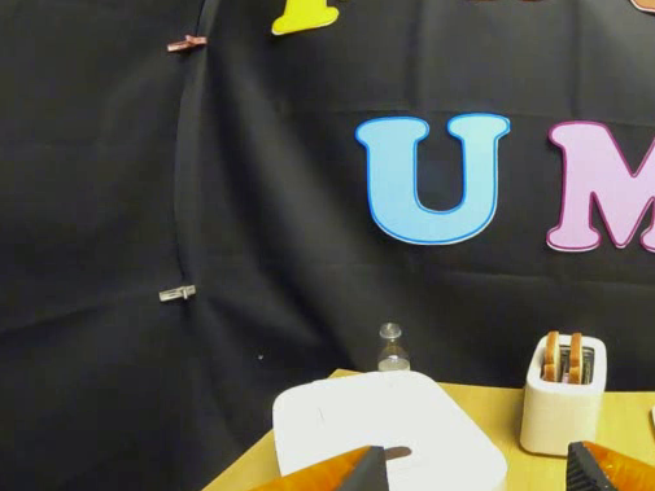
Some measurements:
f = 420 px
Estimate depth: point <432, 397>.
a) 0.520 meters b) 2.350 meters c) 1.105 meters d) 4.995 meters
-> a) 0.520 meters
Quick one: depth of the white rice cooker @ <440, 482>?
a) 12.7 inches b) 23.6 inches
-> a) 12.7 inches
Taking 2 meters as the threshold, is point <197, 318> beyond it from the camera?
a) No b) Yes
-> a) No
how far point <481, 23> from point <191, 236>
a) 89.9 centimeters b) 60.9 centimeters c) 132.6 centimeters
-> a) 89.9 centimeters
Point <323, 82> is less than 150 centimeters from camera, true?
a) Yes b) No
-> a) Yes
